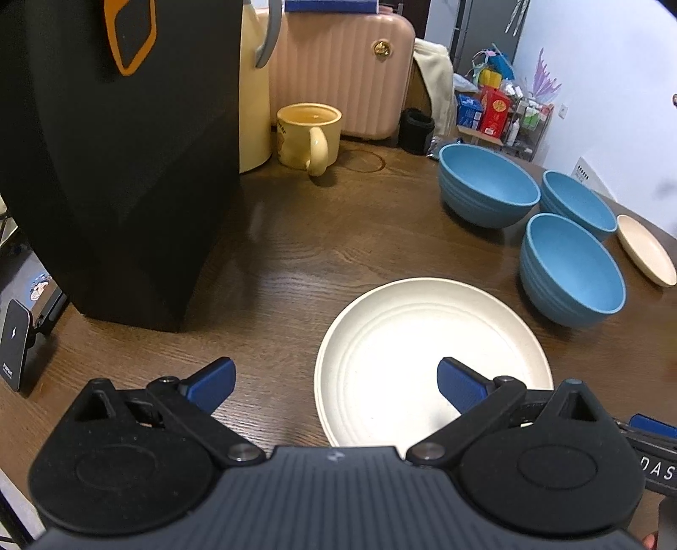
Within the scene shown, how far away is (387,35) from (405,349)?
44.9 cm

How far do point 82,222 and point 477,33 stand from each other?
10.657ft

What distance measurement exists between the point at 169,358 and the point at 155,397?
20.2 cm

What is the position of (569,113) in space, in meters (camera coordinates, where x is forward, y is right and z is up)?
(1.313, 1.379, 1.011)

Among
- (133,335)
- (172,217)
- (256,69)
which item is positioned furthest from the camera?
(256,69)

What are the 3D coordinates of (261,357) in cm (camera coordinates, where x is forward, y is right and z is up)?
(26.4, -6.7, -6.6)

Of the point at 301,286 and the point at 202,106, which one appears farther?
the point at 301,286

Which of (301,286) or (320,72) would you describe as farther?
(320,72)

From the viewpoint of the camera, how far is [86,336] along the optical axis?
0.822 ft

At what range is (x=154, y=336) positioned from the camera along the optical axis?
26.3 cm

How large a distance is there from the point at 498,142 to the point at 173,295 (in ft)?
6.57

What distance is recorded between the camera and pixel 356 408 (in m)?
0.23

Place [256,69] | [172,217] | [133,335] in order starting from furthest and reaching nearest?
[256,69], [133,335], [172,217]

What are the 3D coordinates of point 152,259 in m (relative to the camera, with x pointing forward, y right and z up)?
(0.214, -0.143, 0.017)

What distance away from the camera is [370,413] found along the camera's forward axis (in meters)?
0.23

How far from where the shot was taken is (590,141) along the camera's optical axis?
1.13 metres

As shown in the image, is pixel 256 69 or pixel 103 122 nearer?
pixel 103 122

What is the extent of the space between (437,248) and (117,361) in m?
0.37

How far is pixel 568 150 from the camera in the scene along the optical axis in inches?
53.27

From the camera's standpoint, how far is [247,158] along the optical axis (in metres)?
0.42

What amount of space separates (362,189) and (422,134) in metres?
0.18

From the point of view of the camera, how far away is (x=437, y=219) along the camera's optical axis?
0.41 meters

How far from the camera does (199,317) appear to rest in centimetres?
28.3
